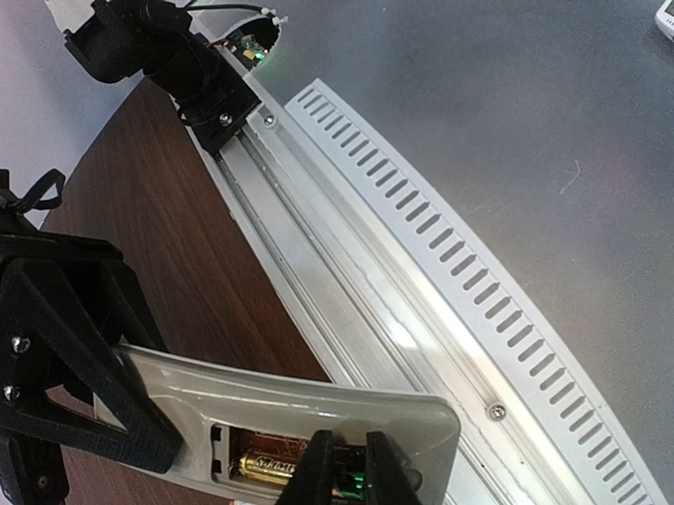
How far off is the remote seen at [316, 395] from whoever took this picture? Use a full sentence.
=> Seen from the camera, the remote seen at [316, 395] lies at a depth of 9.6 centimetres.
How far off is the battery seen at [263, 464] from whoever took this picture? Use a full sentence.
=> Seen from the camera, the battery seen at [263, 464] lies at a depth of 9.7 centimetres.
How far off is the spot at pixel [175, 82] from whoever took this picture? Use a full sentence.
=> Seen from the camera, the spot at pixel [175, 82] lies at a depth of 28.1 centimetres.
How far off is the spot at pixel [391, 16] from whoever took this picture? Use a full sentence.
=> Seen from the camera, the spot at pixel [391, 16] lies at a depth of 26.0 centimetres.
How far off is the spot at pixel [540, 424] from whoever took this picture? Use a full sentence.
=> Seen from the camera, the spot at pixel [540, 424] lies at a depth of 17.2 centimetres.
